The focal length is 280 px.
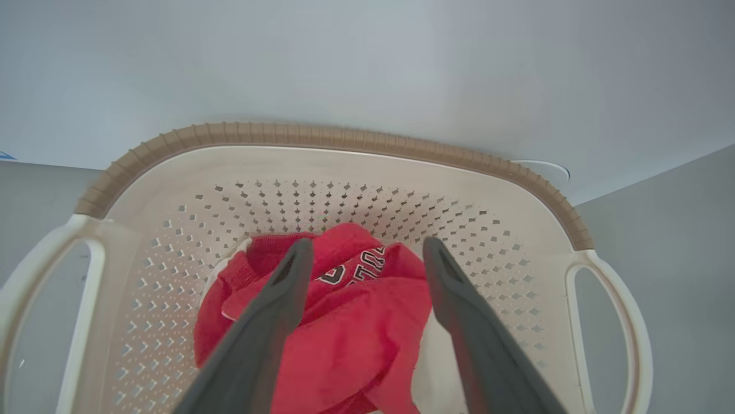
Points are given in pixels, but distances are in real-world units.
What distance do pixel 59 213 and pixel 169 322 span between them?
0.193 m

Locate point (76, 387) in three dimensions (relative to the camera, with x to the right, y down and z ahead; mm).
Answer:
(-178, 112, 163)

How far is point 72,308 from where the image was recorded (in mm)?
271

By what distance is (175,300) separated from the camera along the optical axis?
251mm

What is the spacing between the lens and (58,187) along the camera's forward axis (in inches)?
11.76

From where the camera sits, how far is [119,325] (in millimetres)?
204

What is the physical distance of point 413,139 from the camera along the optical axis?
0.184 metres

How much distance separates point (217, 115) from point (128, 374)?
209mm

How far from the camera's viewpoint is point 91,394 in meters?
0.175

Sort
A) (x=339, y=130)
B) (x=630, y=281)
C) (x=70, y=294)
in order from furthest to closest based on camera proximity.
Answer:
(x=630, y=281) → (x=70, y=294) → (x=339, y=130)

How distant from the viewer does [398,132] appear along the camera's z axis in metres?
0.179

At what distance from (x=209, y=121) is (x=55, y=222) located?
275 mm

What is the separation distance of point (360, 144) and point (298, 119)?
0.139ft

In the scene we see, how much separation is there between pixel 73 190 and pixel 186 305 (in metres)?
0.198

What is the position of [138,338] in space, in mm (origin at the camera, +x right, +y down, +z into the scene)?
(-181, 106, 220)

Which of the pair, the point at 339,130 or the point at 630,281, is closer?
the point at 339,130

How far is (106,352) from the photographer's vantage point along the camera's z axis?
0.191 m

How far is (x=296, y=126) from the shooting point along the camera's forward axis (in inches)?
6.96

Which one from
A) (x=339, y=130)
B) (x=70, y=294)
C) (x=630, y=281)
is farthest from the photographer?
(x=630, y=281)

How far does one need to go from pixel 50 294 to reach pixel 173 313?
146 mm

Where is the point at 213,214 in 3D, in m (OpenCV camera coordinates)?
(-0.130, 0.008, 0.241)

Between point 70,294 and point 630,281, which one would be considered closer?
point 70,294
